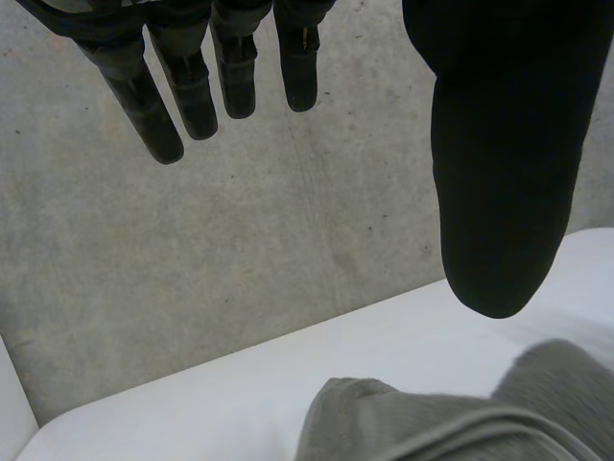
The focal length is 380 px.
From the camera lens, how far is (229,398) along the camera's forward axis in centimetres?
56.2

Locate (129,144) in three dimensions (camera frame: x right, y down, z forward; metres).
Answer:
(-0.304, -0.152, 0.637)

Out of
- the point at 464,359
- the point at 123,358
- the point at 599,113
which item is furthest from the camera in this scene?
the point at 599,113

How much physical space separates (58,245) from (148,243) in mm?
143

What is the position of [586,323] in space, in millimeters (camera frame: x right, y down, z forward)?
(377, 121, 505)

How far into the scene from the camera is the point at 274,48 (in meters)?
0.680

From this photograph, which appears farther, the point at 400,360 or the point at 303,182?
the point at 303,182

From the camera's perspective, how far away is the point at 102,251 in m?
0.644

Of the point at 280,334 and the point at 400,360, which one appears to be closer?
the point at 400,360

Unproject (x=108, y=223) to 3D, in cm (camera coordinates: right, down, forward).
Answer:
(-34.1, -1.8, 64.2)

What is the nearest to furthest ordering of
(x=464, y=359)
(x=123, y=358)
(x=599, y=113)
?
(x=464, y=359) < (x=123, y=358) < (x=599, y=113)

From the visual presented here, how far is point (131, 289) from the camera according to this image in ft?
2.172

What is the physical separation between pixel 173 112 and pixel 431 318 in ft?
1.858

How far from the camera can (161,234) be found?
0.665m

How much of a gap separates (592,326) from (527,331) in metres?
0.077

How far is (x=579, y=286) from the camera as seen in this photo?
61.5 centimetres

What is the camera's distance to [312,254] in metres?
0.736

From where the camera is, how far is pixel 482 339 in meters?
0.533

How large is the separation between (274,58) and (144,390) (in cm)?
63.6

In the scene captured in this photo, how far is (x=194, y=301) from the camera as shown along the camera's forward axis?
69.0cm

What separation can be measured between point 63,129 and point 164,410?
0.480m

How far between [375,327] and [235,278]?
270mm
